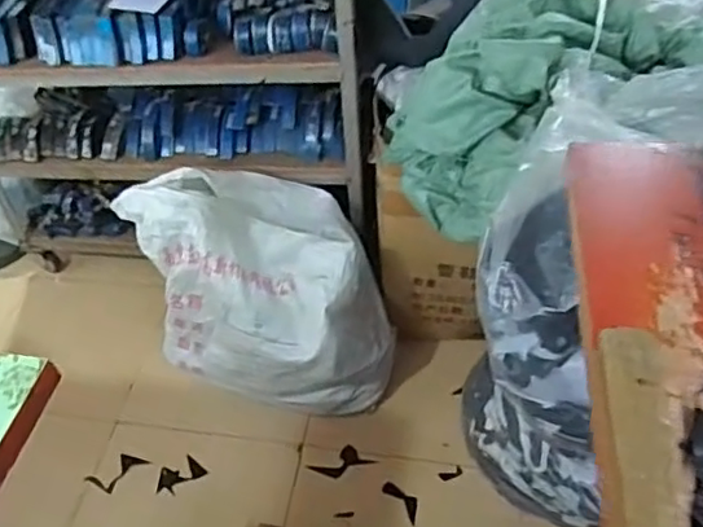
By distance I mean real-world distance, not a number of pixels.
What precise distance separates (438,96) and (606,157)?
2.053 ft

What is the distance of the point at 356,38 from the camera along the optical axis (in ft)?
5.298

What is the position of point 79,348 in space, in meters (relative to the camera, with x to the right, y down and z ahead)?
(-0.786, 0.247, 2.013)

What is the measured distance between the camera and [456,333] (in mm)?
1922

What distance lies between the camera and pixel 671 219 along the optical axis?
0.720 metres

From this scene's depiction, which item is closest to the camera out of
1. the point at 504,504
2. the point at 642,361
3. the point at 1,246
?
the point at 642,361

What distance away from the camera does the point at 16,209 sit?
218.5cm

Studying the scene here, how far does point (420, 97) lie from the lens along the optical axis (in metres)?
1.390

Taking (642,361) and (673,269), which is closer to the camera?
(642,361)

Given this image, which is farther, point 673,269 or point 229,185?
point 229,185

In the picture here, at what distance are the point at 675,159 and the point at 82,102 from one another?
71.56 inches

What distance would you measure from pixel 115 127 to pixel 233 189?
0.416m

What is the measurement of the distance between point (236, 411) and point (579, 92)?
1.164 m

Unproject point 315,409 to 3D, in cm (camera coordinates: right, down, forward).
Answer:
(-9.2, 35.5, 175.5)

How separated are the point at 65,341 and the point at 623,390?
1819 mm

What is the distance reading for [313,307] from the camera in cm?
161.1

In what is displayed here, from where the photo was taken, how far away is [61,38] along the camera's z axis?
5.545 ft

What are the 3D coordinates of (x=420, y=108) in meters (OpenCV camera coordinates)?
(0.122, -0.289, 1.395)

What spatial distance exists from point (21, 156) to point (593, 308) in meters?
1.746

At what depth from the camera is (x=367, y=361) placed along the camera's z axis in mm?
1727

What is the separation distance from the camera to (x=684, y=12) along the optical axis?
1.465 meters

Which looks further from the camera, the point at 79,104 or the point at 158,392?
the point at 79,104

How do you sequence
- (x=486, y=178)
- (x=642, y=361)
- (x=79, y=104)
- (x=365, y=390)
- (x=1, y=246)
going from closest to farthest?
(x=642, y=361) → (x=486, y=178) → (x=365, y=390) → (x=79, y=104) → (x=1, y=246)
